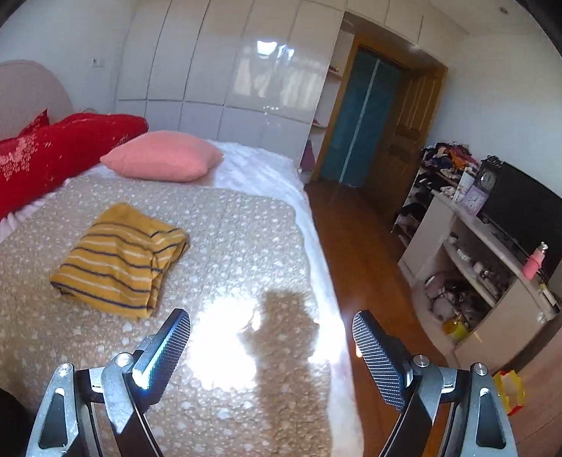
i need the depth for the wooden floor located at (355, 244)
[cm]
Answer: 187.0
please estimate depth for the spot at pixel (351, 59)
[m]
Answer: 2.211
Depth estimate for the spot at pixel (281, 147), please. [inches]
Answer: 87.2
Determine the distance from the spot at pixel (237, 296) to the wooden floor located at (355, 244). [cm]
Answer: 162.6
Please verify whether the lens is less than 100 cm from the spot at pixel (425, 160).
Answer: no
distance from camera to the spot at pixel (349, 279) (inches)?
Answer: 56.7
